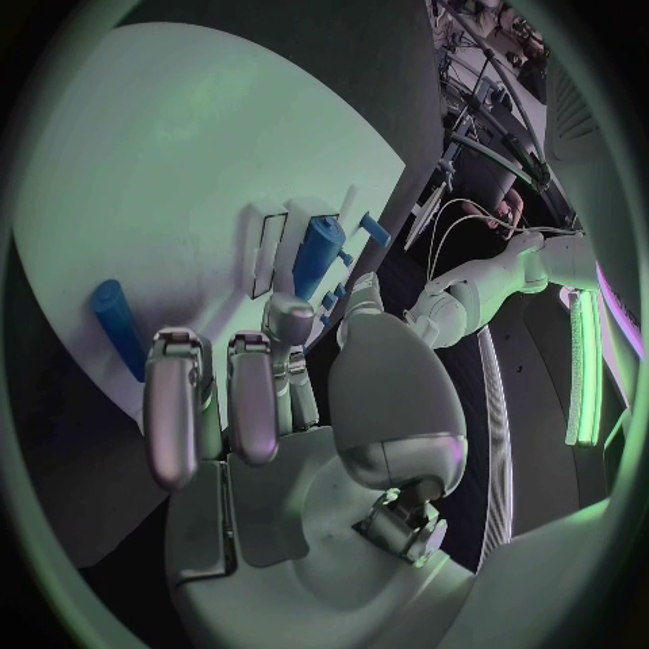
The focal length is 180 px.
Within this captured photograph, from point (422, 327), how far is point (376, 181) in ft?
0.666

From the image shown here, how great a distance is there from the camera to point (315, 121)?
0.085 meters

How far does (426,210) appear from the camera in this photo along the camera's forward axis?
1.293 m

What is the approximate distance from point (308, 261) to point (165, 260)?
0.308 feet

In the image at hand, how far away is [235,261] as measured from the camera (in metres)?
0.108

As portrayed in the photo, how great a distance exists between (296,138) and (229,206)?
51mm

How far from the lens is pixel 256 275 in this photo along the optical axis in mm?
117

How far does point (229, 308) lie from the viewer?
0.128 meters

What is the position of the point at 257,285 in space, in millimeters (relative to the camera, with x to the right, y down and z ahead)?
(-44, -22, 125)

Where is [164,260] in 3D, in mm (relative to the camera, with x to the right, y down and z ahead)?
(-74, -24, 66)

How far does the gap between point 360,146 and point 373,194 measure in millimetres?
89

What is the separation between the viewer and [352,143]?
0.399 ft

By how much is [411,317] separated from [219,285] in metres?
0.367

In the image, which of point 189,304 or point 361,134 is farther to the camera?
point 361,134

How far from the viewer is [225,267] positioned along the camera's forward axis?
4.06 inches

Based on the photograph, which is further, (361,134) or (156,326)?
(361,134)

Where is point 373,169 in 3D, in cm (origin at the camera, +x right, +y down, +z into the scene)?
(6.2, -14.2, 17.4)

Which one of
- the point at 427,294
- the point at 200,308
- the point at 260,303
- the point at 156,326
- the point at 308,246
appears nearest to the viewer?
the point at 156,326

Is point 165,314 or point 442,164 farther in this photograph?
point 442,164

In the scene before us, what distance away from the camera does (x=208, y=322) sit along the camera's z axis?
11.7 cm

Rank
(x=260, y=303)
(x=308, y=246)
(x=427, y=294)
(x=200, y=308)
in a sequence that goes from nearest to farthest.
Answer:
(x=200, y=308), (x=308, y=246), (x=260, y=303), (x=427, y=294)

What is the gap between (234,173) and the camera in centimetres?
7.2

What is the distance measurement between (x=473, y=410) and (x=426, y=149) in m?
2.168
